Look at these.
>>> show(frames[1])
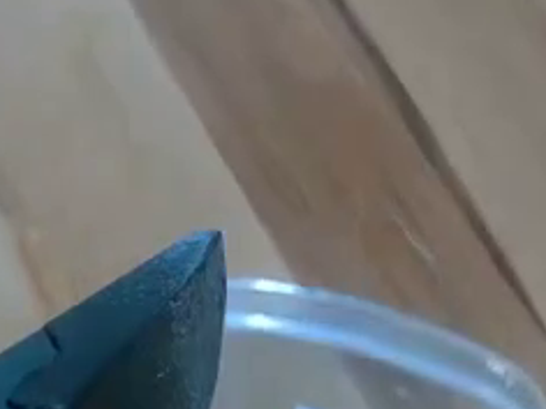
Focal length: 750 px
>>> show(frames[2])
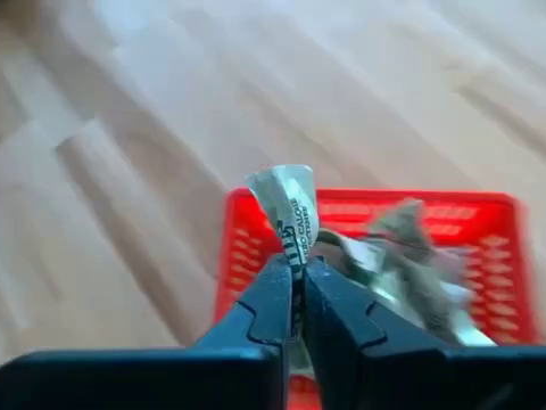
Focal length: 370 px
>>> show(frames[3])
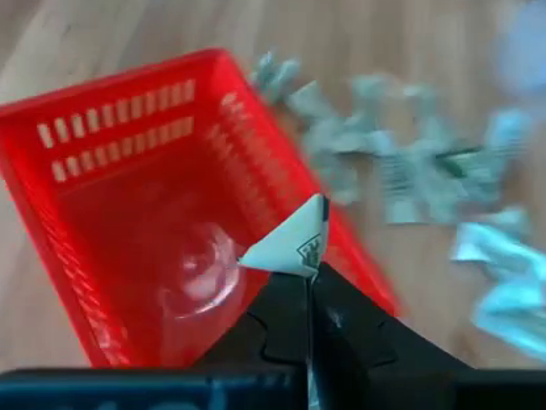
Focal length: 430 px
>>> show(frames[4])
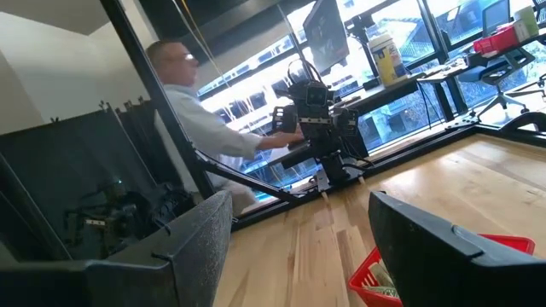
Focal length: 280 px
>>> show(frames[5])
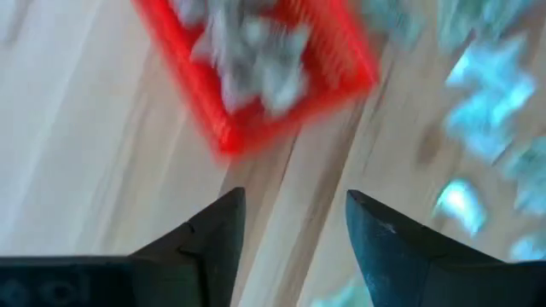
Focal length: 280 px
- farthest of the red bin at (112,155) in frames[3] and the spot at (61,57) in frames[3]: the spot at (61,57) in frames[3]
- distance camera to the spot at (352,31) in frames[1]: 169 mm
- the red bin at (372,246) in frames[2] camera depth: 201 mm
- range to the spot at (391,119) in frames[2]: 269 mm
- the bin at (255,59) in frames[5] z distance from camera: 194 mm
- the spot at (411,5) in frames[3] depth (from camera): 371 mm
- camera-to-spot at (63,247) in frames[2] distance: 268 mm
